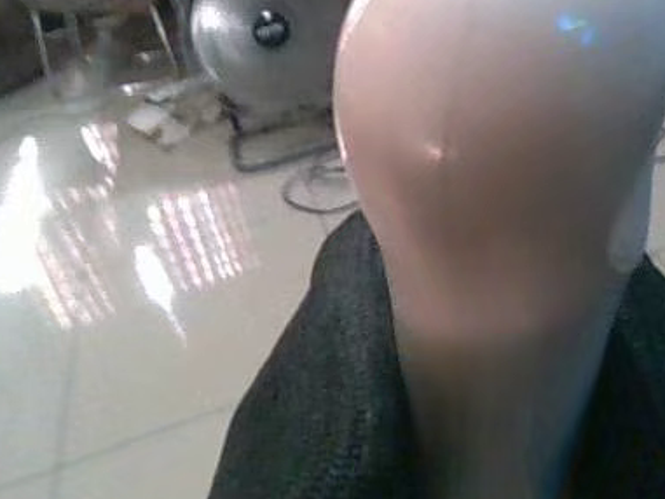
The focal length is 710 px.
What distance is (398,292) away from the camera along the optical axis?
0.06 metres

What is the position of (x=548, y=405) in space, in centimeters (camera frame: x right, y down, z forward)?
(2.0, 1.4, 6.4)

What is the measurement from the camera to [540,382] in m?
0.06

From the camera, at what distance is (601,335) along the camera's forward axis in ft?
0.20

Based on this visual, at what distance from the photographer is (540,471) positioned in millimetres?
71

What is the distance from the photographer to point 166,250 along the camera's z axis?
147.2cm

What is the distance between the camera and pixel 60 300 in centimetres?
140.8

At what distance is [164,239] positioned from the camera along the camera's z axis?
1.50 metres

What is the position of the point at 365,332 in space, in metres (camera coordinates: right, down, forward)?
(0.003, 0.008, 0.067)

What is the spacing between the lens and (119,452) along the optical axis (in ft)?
3.51

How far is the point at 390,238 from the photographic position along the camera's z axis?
0.06m

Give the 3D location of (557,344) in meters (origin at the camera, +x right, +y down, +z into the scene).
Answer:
(0.019, 0.008, 0.059)
